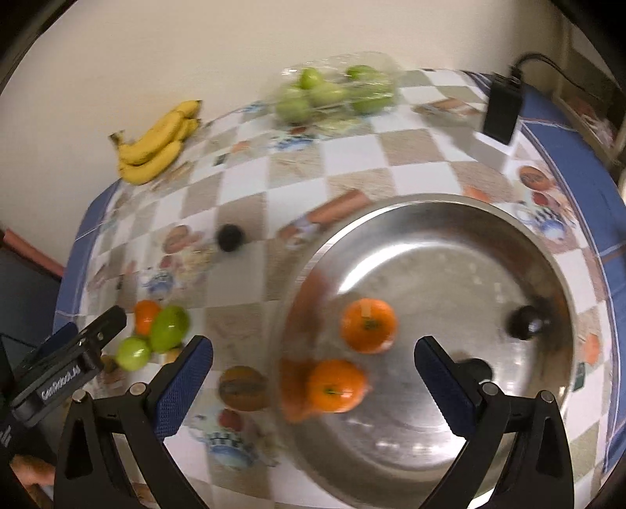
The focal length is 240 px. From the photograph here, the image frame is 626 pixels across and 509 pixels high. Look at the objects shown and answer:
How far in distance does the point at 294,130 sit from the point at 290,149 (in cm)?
4.1

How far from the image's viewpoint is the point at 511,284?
0.14m

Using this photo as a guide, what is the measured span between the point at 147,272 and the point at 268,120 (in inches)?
11.26

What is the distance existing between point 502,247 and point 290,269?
0.595 ft

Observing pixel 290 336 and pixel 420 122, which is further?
pixel 420 122

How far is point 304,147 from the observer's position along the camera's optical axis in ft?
0.86

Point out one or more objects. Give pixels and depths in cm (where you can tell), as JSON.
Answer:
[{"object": "steel bowl", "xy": [430, 204], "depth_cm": 16.0}, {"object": "dark fruit", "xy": [524, 322]}, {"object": "black power adapter", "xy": [503, 110]}]

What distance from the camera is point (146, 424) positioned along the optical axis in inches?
1.78

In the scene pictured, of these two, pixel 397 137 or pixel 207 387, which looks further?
pixel 397 137

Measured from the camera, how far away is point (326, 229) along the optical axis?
212 millimetres

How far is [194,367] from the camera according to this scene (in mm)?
85

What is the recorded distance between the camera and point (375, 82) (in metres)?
0.21

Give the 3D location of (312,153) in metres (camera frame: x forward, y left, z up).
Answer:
(0.254, -0.001, 0.133)

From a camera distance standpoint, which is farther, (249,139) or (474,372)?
(249,139)

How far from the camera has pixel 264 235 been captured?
0.23 m

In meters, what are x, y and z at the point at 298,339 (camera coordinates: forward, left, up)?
(0.164, 0.009, -0.050)

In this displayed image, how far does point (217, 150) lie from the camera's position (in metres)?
0.32

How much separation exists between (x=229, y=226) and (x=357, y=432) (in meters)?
0.21
